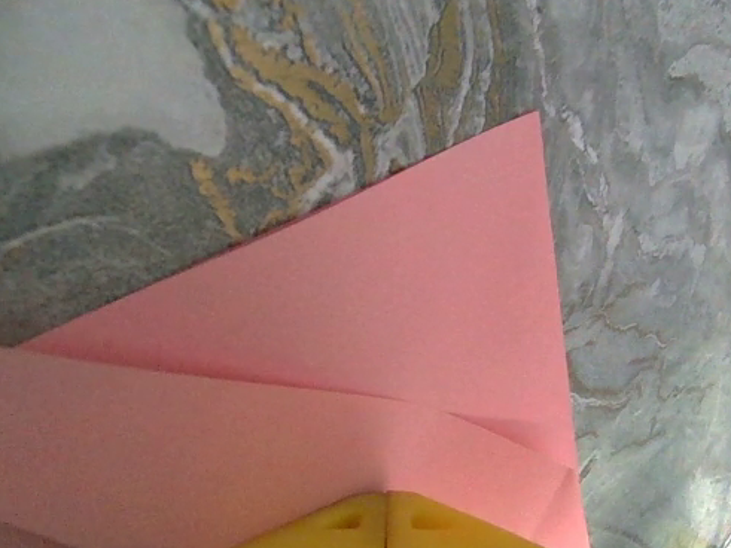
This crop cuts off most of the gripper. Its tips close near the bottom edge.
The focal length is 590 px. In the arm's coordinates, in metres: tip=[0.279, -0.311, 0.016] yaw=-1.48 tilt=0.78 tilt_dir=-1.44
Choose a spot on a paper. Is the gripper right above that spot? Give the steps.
Paper: at (381, 306)
Spot straight below the gripper: (377, 522)
Error right in the picture ≈ 0.001 m
Error up in the picture ≈ 0.039 m
Picture right, in the arm's axes = (cos(yaw), sin(yaw)) = (cos(-1.48), sin(-1.48)) = (0.091, -0.996)
Picture up, in the arm's axes = (-sin(yaw), cos(yaw)) = (0.996, 0.091)
Move = error right * picture right + error up * picture up = 0.001 * (0.091, -0.996) + 0.039 * (0.996, 0.091) = (0.039, 0.003) m
Target = tip + move = (0.279, -0.311) + (0.039, 0.003) = (0.318, -0.308) m
Length of the move = sqrt(0.039^2 + 0.003^2) = 0.039 m
Lined up (within 0.02 m)? 0.039 >= 0.02, so no
